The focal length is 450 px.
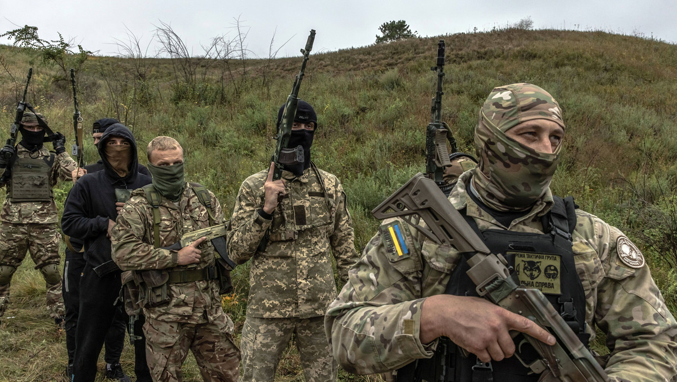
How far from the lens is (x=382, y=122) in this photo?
950 centimetres

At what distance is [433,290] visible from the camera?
153 centimetres

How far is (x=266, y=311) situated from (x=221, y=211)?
38.9 inches

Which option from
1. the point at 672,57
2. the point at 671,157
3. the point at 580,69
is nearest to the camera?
the point at 671,157

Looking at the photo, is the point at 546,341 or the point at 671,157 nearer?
the point at 546,341

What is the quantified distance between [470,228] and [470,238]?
2.1 inches

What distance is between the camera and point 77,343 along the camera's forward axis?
11.4 ft

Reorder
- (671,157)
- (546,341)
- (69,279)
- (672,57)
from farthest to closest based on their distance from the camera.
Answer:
(672,57) > (671,157) > (69,279) > (546,341)

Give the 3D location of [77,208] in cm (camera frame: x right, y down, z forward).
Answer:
(-209, 14, 357)

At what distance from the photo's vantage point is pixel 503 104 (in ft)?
5.16

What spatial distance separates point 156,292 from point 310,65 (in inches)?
675

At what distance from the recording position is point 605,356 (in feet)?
5.19

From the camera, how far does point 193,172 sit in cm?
802

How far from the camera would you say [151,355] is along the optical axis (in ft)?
10.00

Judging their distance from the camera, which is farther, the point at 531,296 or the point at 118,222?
the point at 118,222

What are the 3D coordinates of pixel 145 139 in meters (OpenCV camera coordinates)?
(-4.29, -1.15, 9.88)

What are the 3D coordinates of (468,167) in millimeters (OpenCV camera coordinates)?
(1009, -182, 3453)

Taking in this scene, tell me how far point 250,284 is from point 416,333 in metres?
1.93

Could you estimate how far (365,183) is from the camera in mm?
6324

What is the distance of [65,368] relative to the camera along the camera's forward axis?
13.8 feet

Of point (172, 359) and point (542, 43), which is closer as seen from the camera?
point (172, 359)

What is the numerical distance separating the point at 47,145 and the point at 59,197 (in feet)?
9.52

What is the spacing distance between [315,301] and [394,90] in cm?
967
